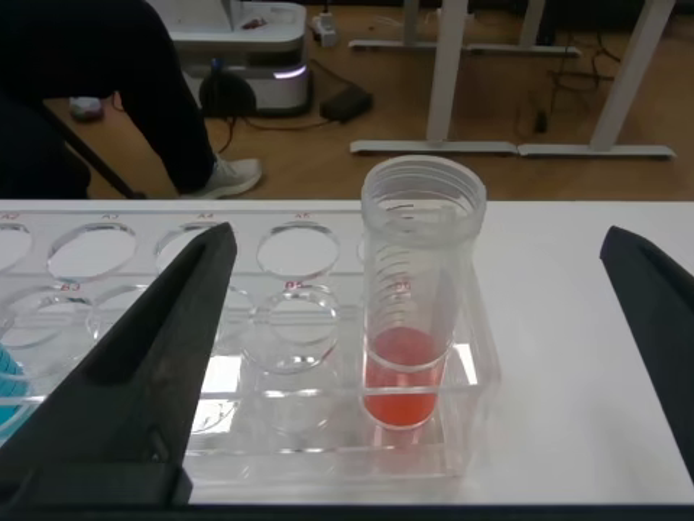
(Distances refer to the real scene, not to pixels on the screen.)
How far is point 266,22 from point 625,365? roughly 72.7 inches
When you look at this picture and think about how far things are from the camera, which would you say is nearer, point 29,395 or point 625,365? Pretty sure it's point 29,395.
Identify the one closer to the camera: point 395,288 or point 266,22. The nearer one is point 395,288.
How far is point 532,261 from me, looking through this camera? About 10.1 inches.
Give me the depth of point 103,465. Depth: 3.0 inches.
